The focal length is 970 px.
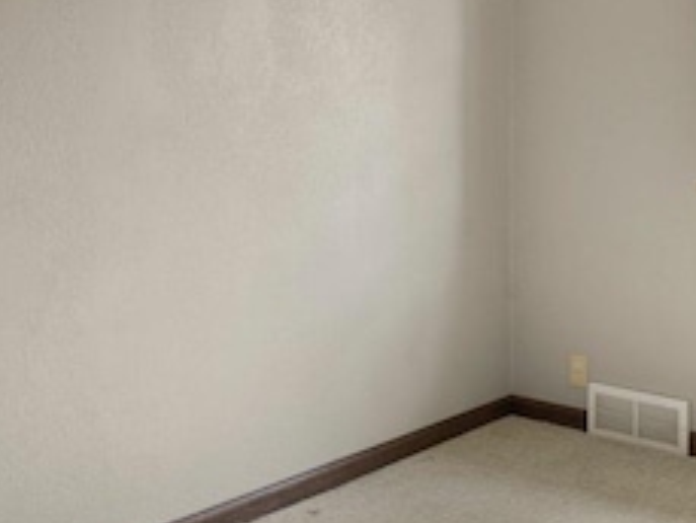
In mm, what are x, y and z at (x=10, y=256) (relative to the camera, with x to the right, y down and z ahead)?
(-851, -25, 2635)

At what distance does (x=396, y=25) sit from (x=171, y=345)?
1.46m

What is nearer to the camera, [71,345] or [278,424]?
[71,345]

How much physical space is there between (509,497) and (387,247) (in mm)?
990

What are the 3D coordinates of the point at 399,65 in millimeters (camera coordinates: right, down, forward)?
(202, -751, 3660)

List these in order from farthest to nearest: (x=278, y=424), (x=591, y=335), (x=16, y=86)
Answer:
(x=591, y=335) → (x=278, y=424) → (x=16, y=86)

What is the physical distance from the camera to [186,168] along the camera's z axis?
9.82 ft

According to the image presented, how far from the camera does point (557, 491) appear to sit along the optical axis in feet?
11.2

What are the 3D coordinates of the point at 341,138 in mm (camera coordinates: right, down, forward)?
(-14, -446, 3478)

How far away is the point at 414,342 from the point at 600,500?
0.93 meters

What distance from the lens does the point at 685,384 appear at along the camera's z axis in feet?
12.2

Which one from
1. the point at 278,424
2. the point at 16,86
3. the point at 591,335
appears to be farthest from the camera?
the point at 591,335

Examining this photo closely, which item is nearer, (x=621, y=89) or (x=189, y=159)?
(x=189, y=159)

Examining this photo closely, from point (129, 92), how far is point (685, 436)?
2399mm

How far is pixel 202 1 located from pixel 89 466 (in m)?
1.37

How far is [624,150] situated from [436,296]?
0.96 metres

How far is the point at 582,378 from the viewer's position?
4.06 metres

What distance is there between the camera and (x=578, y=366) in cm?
406

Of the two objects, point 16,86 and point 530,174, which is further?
point 530,174

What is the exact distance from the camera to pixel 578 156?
13.0 feet

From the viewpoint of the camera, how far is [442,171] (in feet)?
12.8

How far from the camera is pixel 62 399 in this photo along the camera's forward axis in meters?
2.78

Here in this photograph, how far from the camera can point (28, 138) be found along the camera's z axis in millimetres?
2634
